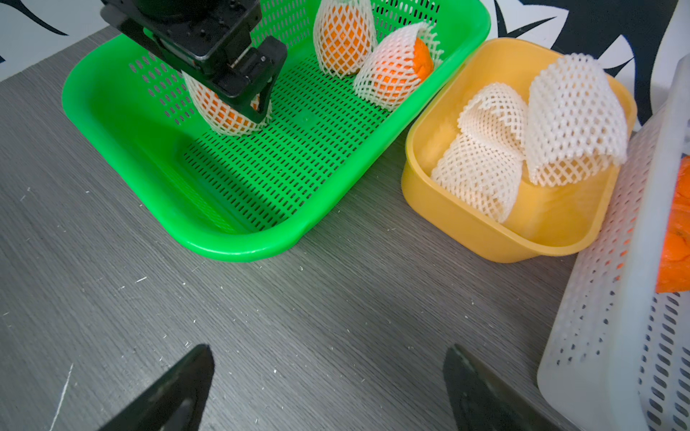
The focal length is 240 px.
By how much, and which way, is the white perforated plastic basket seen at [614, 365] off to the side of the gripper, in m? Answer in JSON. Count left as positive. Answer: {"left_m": -0.132}
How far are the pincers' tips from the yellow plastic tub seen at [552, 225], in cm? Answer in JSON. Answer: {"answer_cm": 25.3}
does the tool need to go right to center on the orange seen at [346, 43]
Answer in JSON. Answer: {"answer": true}
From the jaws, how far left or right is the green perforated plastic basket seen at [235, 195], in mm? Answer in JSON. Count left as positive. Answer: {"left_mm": 109}
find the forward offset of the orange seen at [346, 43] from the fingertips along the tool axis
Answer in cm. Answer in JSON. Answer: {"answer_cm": 29.8}
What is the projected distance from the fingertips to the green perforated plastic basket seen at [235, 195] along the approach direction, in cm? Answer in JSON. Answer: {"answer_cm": 18.7}
